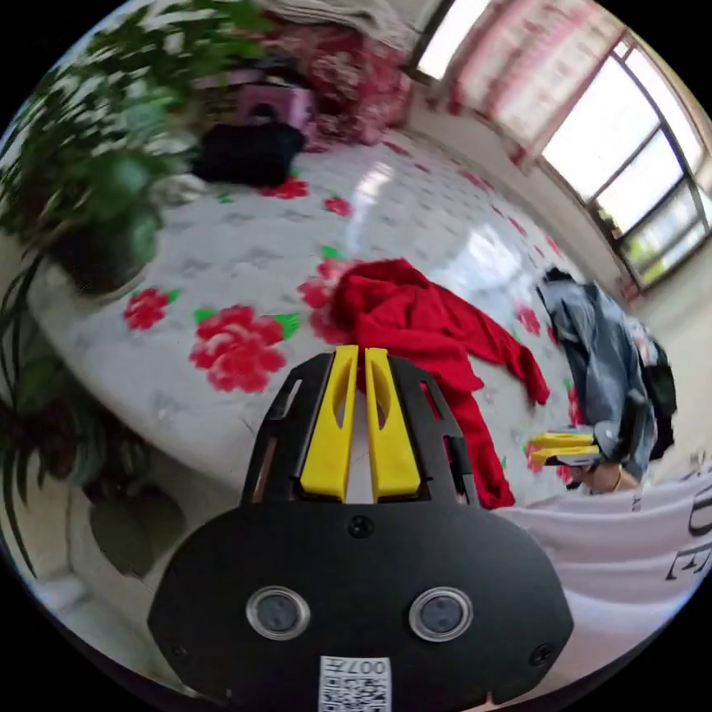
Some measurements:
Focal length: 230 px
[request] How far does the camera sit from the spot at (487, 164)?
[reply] Roughly 1.20 metres from the viewpoint.
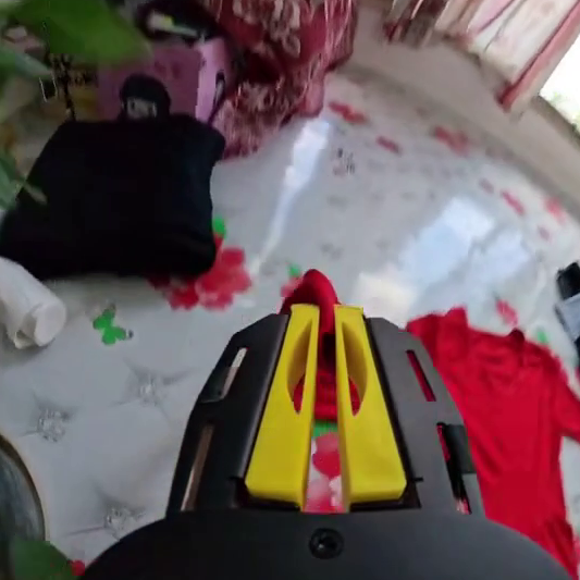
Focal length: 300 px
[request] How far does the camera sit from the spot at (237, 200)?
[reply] Roughly 0.53 metres from the viewpoint.
